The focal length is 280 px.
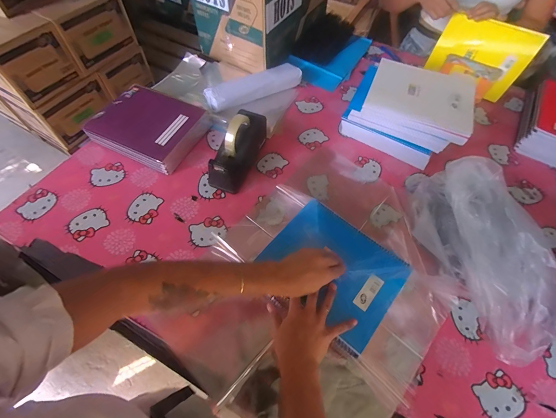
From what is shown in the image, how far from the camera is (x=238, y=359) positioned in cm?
51.2

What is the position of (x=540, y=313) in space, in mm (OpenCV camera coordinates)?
(451, 178, 475)

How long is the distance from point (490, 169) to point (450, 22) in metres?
0.60

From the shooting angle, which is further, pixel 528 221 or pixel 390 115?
pixel 390 115

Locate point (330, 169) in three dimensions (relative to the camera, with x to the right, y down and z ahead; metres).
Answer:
(0.142, -0.107, 0.753)

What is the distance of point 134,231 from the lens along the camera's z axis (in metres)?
0.64

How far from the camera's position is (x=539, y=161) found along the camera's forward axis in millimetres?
800

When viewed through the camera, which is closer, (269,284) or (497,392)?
(269,284)

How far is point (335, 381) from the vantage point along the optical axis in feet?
1.67

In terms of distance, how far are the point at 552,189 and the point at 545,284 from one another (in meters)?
0.44

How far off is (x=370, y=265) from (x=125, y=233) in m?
0.55

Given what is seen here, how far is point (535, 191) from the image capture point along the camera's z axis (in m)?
0.74

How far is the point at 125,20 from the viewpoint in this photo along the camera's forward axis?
1.74 m

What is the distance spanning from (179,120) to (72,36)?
1.39 meters

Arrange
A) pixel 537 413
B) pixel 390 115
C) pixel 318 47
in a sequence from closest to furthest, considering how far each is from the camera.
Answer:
pixel 537 413 < pixel 390 115 < pixel 318 47

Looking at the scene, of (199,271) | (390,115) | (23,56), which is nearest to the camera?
(199,271)

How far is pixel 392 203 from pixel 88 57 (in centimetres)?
191.4

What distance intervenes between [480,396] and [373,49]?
3.679 ft

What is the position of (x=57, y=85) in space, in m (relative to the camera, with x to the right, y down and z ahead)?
(-1.265, -0.706, 1.588)

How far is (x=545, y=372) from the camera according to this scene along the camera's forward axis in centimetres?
52.0

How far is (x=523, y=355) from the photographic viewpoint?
0.48 metres

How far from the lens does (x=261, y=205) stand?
2.254ft
